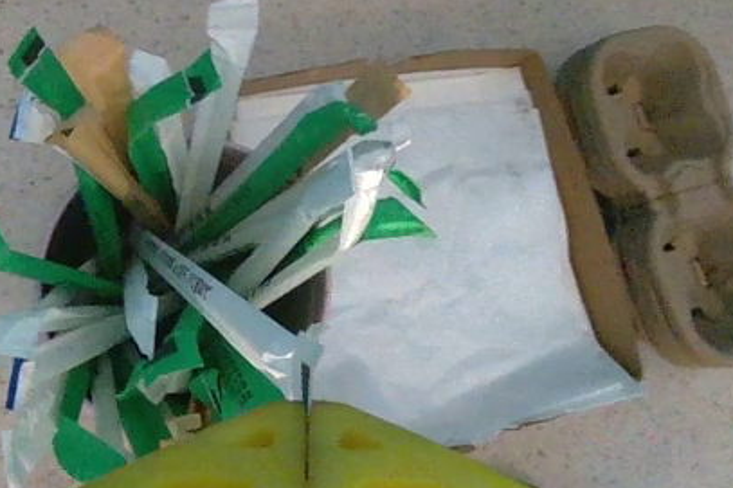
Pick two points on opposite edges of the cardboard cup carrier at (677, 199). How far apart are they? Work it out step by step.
Physical size ~ 8.7 cm
Opposite edges: (607, 227), (732, 178)
Size in pixels = sqrt((732 - 607)**2 + (227 - 178)**2) = 134 px
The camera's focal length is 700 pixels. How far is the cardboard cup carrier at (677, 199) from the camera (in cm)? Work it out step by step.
Depth = focal length * physical size / size in pixels = 700 * 8.7 / 134 = 45.4 cm
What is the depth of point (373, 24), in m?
0.479
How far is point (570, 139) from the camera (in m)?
0.437
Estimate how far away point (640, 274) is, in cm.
42.0
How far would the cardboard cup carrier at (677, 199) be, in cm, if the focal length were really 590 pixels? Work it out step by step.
Depth = focal length * physical size / size in pixels = 590 * 8.7 / 134 = 38.3 cm
